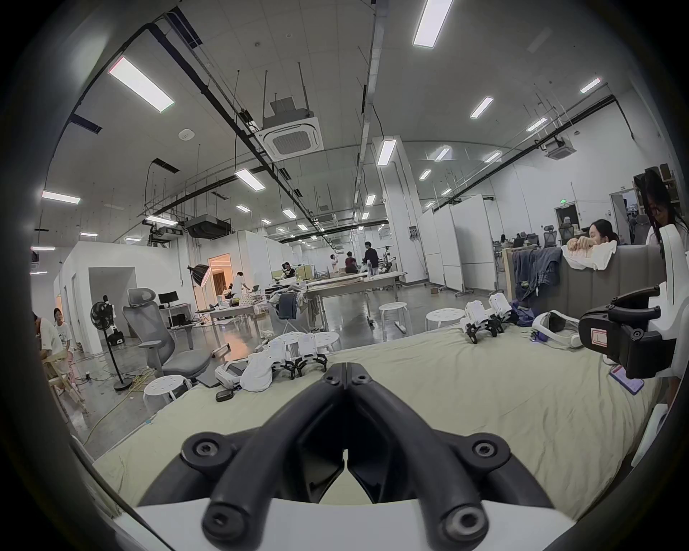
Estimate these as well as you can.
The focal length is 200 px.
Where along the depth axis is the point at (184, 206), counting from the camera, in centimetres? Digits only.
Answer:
563
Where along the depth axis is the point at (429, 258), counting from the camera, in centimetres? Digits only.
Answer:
527
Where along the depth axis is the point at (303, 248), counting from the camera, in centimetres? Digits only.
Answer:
765
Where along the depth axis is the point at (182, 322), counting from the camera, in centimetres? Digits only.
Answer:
540
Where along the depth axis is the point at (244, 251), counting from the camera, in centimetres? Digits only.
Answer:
659
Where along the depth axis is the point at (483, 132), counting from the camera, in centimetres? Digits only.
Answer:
514
